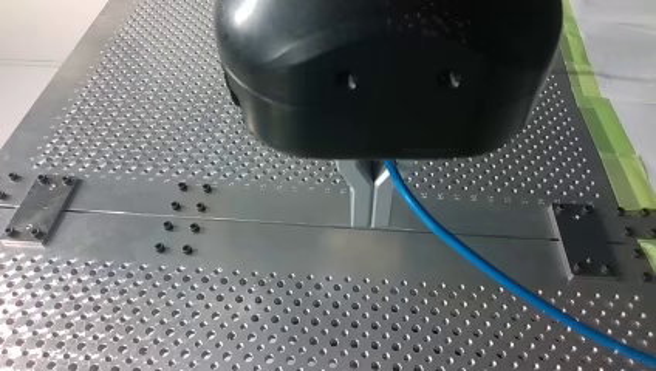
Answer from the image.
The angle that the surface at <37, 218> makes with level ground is 2 degrees.
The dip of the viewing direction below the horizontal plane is 49 degrees.
